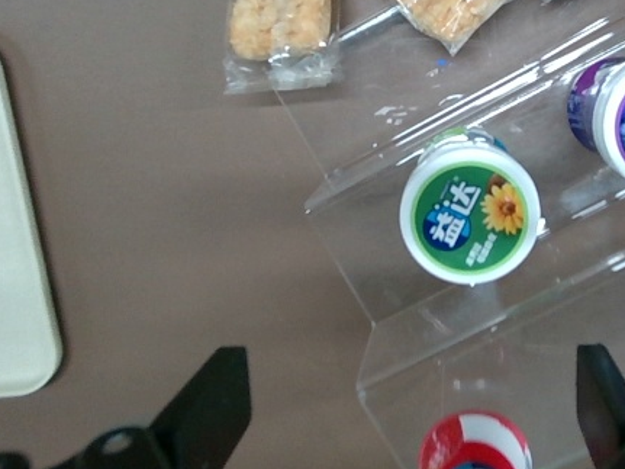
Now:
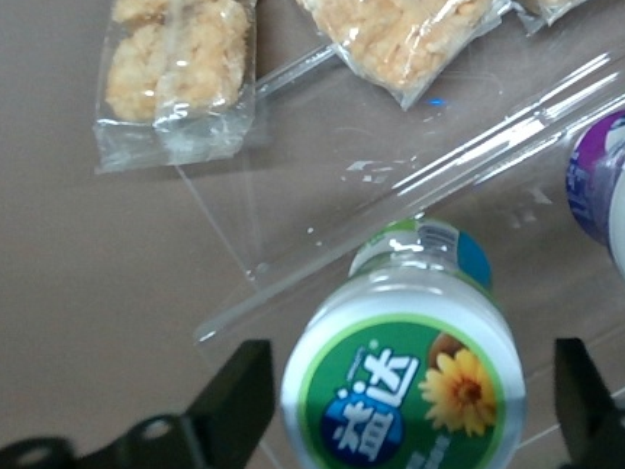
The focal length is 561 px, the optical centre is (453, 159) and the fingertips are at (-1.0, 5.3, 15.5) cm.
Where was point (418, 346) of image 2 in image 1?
[481, 180]
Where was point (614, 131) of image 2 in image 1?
[600, 71]
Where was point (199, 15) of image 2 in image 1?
out of view
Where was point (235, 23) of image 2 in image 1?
out of view
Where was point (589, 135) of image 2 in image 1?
[584, 74]
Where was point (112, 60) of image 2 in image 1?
[233, 11]
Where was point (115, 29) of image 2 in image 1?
out of view
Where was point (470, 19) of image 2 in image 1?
out of view
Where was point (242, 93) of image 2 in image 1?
[331, 39]
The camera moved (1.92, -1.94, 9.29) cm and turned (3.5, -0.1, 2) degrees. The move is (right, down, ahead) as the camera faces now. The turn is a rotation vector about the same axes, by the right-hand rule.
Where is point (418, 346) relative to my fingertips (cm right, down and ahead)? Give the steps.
Same point in image 1: (481, 180)
Lens distortion: small
With the camera's turn undone = (481, 180) rotated by (-3.5, 0.1, -2) degrees = (483, 213)
Disparity in y = 213 − 346 = -133 px
Pixels from centre = 213 − 159 = 54 px
Depth = (focal length × move down − pixels from centre × move ahead) / disparity = (561 × (-1.94) − 54 × 9.29) / (-133) = (-1088.34 − 501.66) / (-133) = -1590 / (-133) = 12.0 cm
Right of the camera = (x − centre x) × depth / focal length = (418 − 453) × 12.0 / 561 = -0.7 cm
Down from the camera = (y − centre y) × depth / focal length = (346 − 159) × 12.0 / 561 = 4.0 cm
Offset = (right, down, depth) − fingertips = (-0.7, 4.0, 12.0) − (-1.0, 5.3, 15.5) = (0.3, -1.3, -3.5) cm
Would the fingertips close on that exact spot? maybe
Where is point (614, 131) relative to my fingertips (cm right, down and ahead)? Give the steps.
Same point in image 1: (600, 71)
Lens distortion: small
With the camera's turn undone = (600, 71) rotated by (-3.5, 0.1, -2) degrees = (597, 101)
Disparity in y = 101 − 131 = -30 px
Pixels from centre = 101 − 159 = -58 px
Depth = (focal length × move down − pixels from centre × move ahead) / disparity = (561 × (-1.94) − (-58) × 9.29) / (-30) = (-1088.34 − (-538.82)) / (-30) = -549.52 / (-30) = 18.3 cm
Right of the camera = (x − centre x) × depth / focal length = (614 − 453) × 18.3 / 561 = 5.3 cm
Down from the camera = (y − centre y) × depth / focal length = (131 − 159) × 18.3 / 561 = -0.9 cm
Offset = (right, down, depth) − fingertips = (5.3, -0.9, 18.3) − (-1.0, 5.3, 15.5) = (6.3, -6.2, 2.8) cm
Would the fingertips close on that exact spot? no
